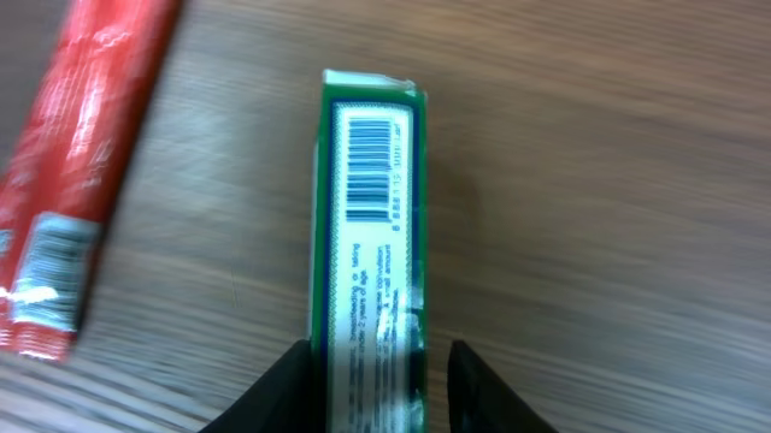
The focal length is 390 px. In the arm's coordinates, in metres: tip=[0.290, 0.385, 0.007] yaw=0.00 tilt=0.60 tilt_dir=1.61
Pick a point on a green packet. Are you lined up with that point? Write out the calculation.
Green packet: at (368, 260)
Spot straight below the gripper: (381, 358)
Error right in the picture ≈ -0.002 m
Error up in the picture ≈ 0.022 m
Picture right, in the arm's axes = (cos(yaw), sin(yaw)) = (cos(0.00), sin(0.00)) = (1.000, 0.000)
Picture up, in the arm's axes = (-sin(yaw), cos(yaw)) = (0.000, 1.000)
Move = error right · picture right + error up · picture up = -0.002 · (1.000, 0.000) + 0.022 · (0.000, 1.000) = (-0.002, 0.022) m
Goal = tip + move = (0.290, 0.385) + (-0.002, 0.022) = (0.288, 0.407) m
Length of the move = √((-0.002)² + 0.022²) = 0.022 m
Lined up (within 0.02 m)? 0.022 ≥ 0.02, so no
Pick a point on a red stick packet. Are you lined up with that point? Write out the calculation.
Red stick packet: at (76, 143)
Spot straight below the gripper: (381, 358)
Error right in the picture ≈ -0.093 m
Error up in the picture ≈ 0.058 m
Picture right, in the arm's axes = (cos(yaw), sin(yaw)) = (cos(0.00), sin(0.00)) = (1.000, 0.000)
Picture up, in the arm's axes = (-sin(yaw), cos(yaw)) = (0.000, 1.000)
Move = error right · picture right + error up · picture up = -0.093 · (1.000, 0.000) + 0.058 · (0.000, 1.000) = (-0.093, 0.058) m
Goal = tip + move = (0.290, 0.385) + (-0.093, 0.058) = (0.197, 0.443) m
Length of the move = √((-0.093)² + 0.058²) = 0.110 m
Lined up (within 0.02 m)? 0.110 ≥ 0.02, so no
